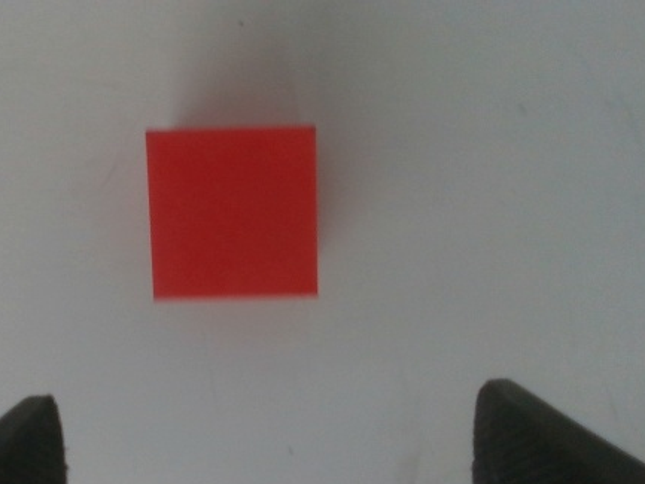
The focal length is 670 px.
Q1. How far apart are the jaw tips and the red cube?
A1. 8 centimetres

